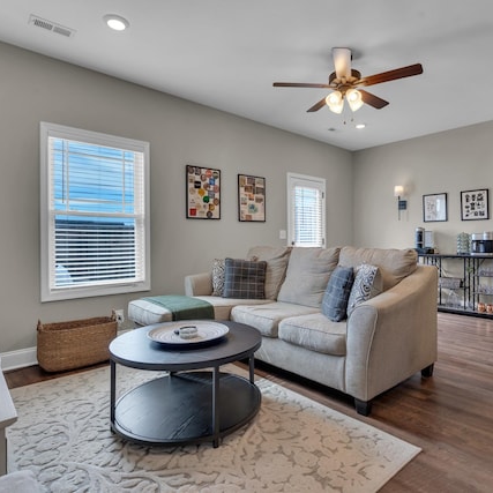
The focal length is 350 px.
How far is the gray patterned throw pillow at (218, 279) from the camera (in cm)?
367.2
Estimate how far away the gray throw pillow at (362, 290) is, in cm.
251.6
